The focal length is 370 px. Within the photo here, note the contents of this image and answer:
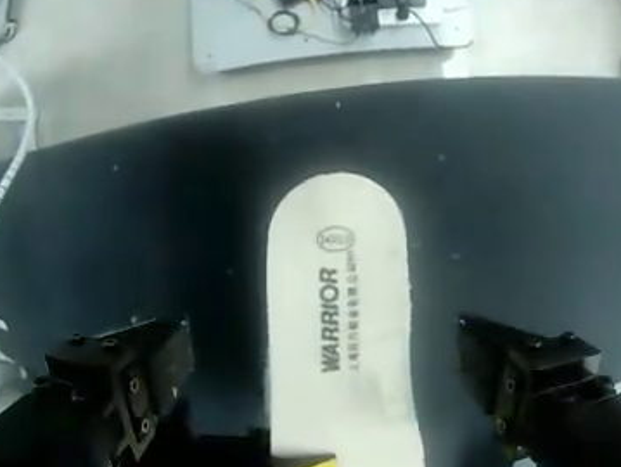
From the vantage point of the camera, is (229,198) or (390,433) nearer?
(390,433)

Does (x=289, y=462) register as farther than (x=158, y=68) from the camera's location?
No

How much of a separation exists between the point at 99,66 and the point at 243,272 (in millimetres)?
1098

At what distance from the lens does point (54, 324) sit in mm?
388

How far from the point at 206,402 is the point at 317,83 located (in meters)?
0.855

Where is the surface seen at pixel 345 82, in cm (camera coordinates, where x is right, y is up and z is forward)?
(9.7, 41.9, 95.4)

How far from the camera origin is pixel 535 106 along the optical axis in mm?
272

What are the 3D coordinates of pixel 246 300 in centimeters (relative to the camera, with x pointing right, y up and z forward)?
(-6.0, -6.4, 34.2)

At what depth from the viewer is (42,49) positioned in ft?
3.262

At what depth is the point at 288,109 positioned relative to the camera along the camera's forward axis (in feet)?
0.970

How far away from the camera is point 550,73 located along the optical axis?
89.4 centimetres

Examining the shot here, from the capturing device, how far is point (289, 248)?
164mm

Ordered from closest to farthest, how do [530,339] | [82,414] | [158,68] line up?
[82,414], [530,339], [158,68]

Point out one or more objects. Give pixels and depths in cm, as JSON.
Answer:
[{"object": "insole", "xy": [343, 338], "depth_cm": 16.8}]

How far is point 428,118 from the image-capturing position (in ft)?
0.938

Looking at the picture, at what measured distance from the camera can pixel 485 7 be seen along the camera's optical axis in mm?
865

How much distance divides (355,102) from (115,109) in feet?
3.439

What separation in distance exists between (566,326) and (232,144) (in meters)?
0.391
